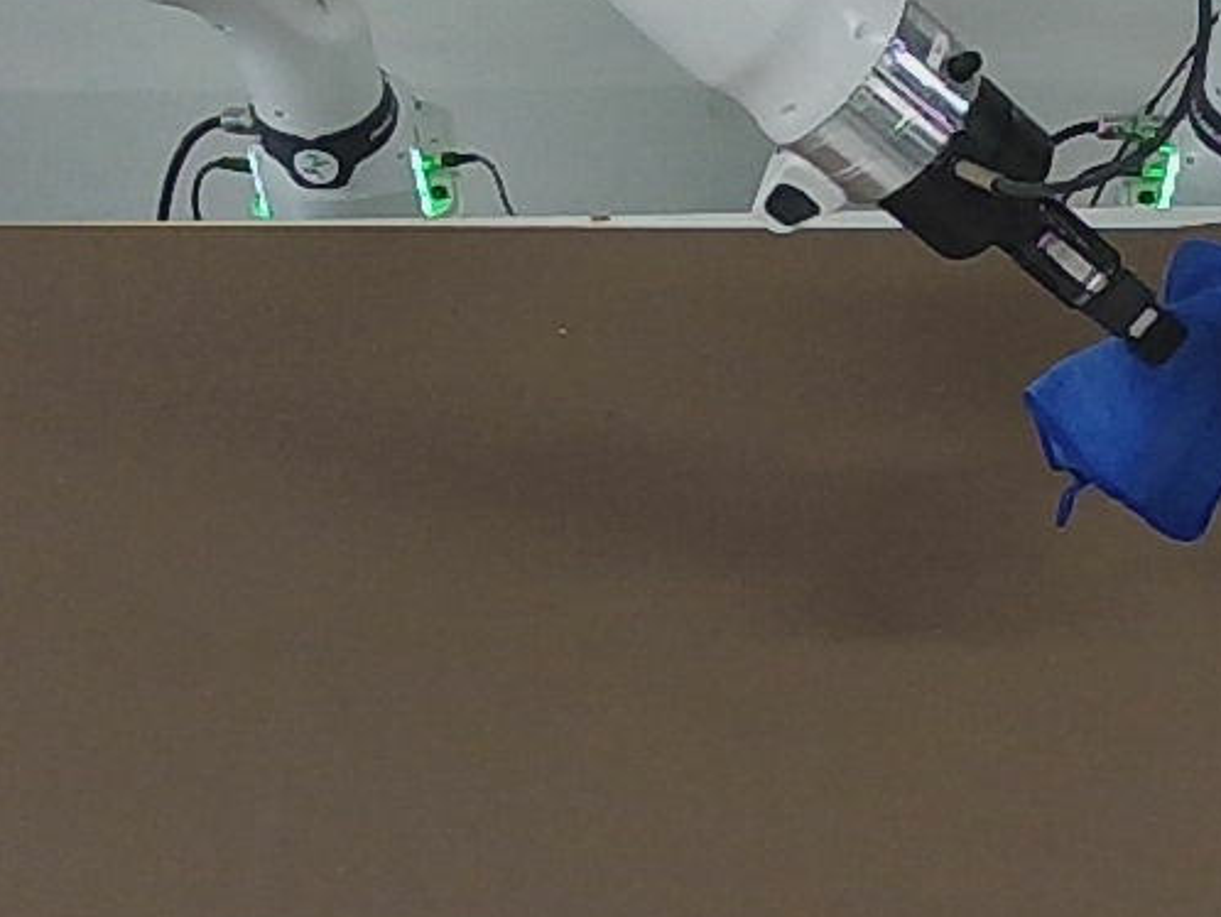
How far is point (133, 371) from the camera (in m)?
1.145
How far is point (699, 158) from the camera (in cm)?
198.8
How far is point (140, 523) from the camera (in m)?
1.061
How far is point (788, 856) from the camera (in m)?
0.923
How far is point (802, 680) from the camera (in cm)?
99.9
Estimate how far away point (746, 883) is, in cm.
91.5
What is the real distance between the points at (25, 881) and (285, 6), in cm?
66.4
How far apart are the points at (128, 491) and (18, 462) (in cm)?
8.9
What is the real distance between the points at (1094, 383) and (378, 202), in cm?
78.9
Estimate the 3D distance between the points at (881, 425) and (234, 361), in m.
0.497
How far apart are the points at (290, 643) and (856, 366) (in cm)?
46.2
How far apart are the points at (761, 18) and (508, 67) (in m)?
1.351
